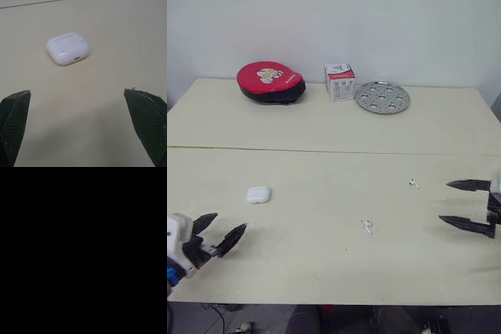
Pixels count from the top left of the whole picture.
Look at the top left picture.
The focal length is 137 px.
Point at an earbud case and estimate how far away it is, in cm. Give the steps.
Location: (68, 47)
Edge pixels: (50, 55), (86, 41)
Size in pixels = sqrt((86 - 50)**2 + (55 - 41)**2) = 39 px
Actual size ~ 4.7 cm
Distance = focal length * actual size / size in pixels = 137 * 4.7 / 39 = 16.5 cm
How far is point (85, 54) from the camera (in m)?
0.163
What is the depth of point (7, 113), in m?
0.064
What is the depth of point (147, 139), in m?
0.072
